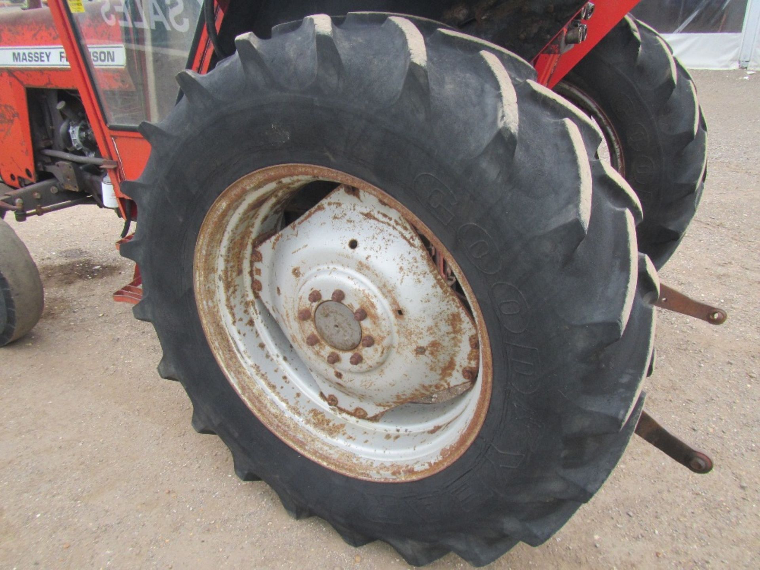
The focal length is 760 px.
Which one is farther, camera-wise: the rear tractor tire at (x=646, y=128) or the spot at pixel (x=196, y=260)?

The rear tractor tire at (x=646, y=128) is the farther one.

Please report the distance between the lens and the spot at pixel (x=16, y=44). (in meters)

About 4.188 meters from the camera.

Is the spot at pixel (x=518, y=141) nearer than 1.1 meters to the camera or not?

No.

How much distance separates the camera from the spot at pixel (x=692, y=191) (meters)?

That's 3.542 meters.

